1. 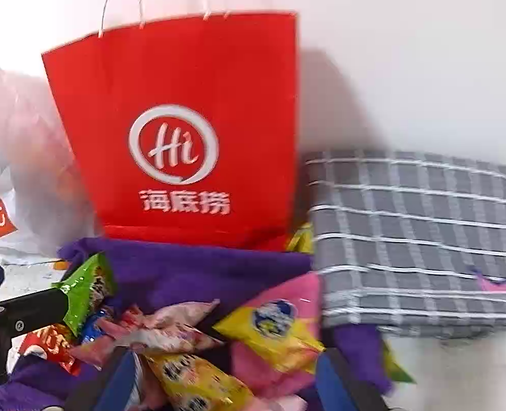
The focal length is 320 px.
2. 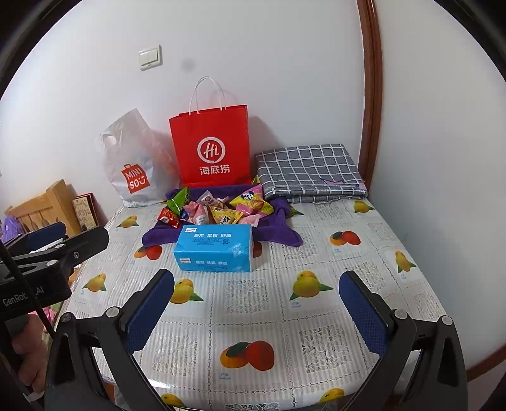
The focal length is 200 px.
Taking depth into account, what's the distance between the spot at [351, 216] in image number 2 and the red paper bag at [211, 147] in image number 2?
~17.9 inches.
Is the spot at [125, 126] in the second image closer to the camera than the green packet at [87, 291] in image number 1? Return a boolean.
False
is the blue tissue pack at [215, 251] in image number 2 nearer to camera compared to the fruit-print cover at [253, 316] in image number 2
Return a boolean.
False
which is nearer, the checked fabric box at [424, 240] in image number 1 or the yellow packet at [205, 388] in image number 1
The yellow packet.
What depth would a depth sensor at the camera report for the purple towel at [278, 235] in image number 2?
~17.3 inches.
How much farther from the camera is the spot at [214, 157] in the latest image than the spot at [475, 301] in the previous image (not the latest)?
11.4 inches.
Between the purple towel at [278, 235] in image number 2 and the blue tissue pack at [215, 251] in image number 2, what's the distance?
~6.0 inches.
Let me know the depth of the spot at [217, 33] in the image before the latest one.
~8.7 inches.
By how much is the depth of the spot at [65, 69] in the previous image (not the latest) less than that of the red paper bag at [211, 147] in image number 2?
12.1 inches.
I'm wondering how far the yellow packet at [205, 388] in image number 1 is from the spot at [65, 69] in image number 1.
~11.9 inches.
